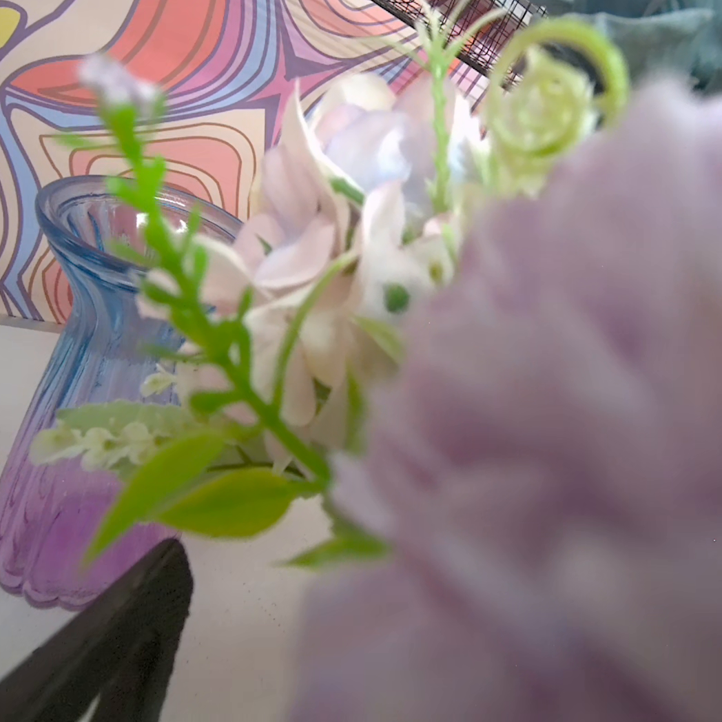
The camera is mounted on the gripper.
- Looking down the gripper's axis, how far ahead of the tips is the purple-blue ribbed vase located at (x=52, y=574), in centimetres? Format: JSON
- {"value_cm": 10.9}
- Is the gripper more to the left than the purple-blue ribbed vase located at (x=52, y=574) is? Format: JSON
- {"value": false}
